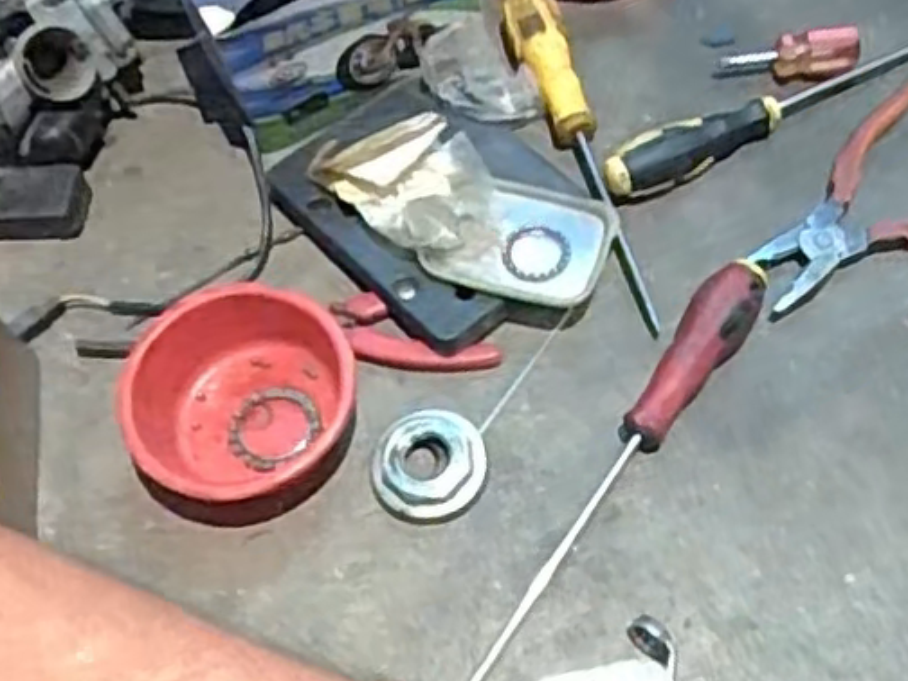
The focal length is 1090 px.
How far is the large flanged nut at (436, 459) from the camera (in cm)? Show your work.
Endpoints: (370, 467), (488, 467)
Real size ≈ 6.1 cm
Apparent size = 488 - 370 = 118 px
Distance = focal length * real size / apparent size = 1090 * 6.1 / 118 = 56.3 cm
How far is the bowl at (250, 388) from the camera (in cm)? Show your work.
Endpoints: (235, 282), (235, 523)
Real size ≈ 12.6 cm
Apparent size = 523 - 282 = 241 px
Distance = focal length * real size / apparent size = 1090 * 12.6 / 241 = 57.0 cm
